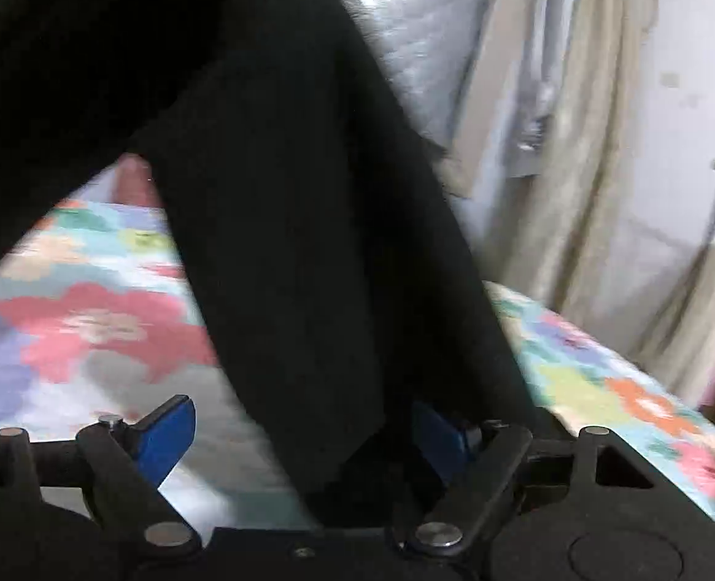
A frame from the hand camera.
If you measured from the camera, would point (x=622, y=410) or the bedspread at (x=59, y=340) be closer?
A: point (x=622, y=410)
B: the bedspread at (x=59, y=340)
B

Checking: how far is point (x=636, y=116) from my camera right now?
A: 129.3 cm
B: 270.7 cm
A

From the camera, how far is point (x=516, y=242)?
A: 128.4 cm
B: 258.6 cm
A

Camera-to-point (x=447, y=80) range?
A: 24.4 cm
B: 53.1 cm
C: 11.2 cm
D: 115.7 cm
D

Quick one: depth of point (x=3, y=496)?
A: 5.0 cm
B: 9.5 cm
A

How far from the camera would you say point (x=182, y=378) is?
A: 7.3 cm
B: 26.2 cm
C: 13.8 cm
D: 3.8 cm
B

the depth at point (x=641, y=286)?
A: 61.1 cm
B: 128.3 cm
B

